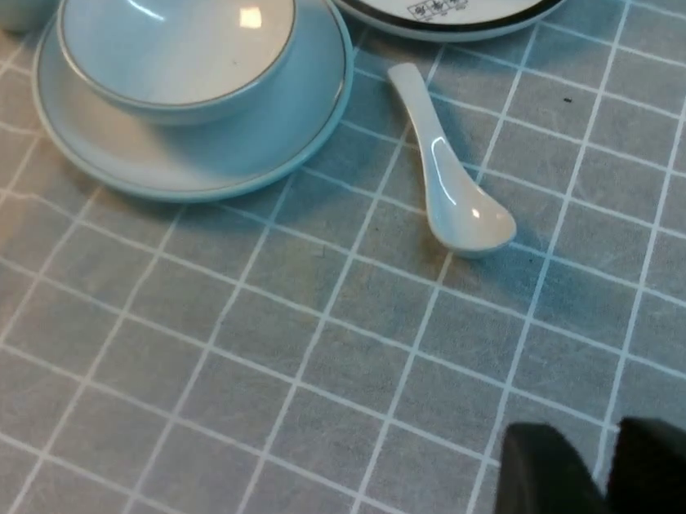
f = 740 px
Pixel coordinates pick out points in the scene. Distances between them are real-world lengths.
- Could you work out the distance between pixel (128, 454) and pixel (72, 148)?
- 16.9cm
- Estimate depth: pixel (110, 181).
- 39.0cm
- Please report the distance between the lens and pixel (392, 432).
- 35.4cm
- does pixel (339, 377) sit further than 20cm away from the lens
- yes
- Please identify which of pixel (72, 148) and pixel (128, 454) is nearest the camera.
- pixel (128, 454)
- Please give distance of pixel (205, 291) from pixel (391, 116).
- 15.3cm
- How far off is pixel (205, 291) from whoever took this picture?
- 38.5cm
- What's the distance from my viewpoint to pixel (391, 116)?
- 44.0cm
